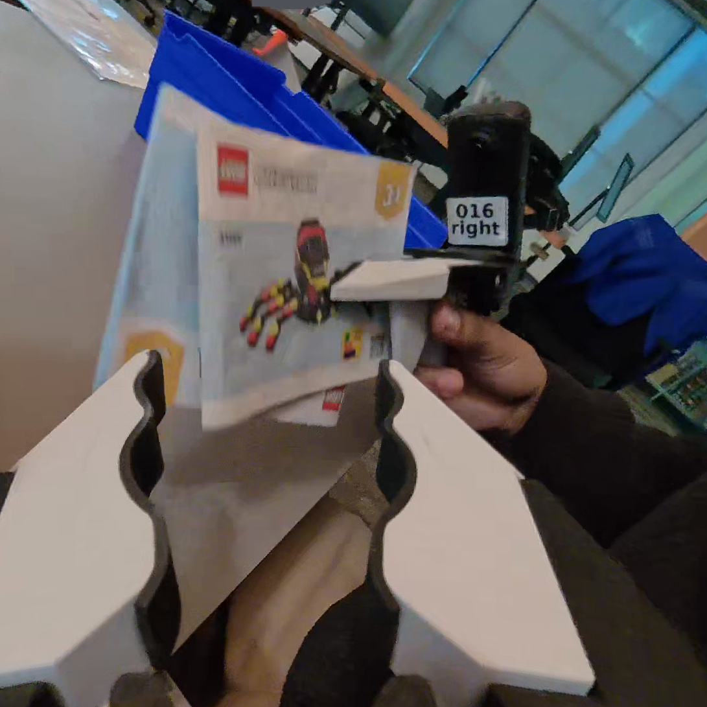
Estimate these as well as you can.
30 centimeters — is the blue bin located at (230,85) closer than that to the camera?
No
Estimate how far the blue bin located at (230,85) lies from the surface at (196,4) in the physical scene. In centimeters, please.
About 540.9 centimeters
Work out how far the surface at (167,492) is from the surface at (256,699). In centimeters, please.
About 10.0 centimeters
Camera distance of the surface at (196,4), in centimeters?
About 486.3 centimeters
